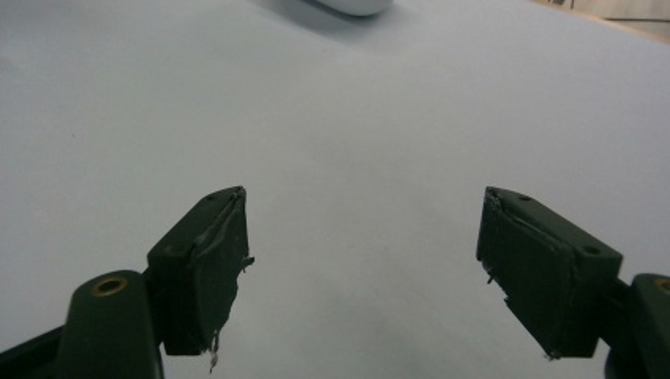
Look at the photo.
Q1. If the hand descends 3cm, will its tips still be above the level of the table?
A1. yes

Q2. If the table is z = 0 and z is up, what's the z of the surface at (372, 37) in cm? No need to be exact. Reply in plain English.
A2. Its height is 0cm.

